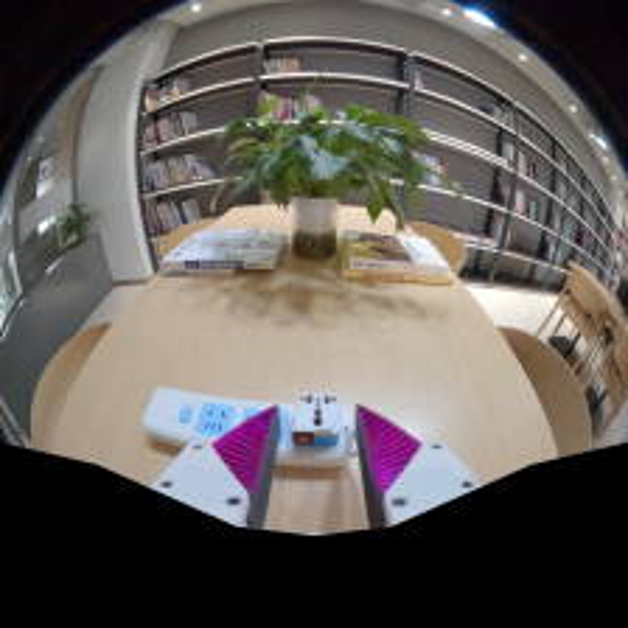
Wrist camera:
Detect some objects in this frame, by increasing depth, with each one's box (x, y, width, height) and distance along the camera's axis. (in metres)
white power strip: [143, 387, 213, 81], 0.184 m
green potted plant: [210, 87, 250, 171], 0.294 m
book: [336, 238, 118, 48], 0.437 m
book: [342, 230, 107, 48], 0.455 m
book: [160, 230, 126, 45], 0.485 m
wooden chair: [160, 219, 56, 39], 0.745 m
wooden chair: [409, 221, 59, 54], 0.750 m
book: [182, 196, 20, 25], 1.782 m

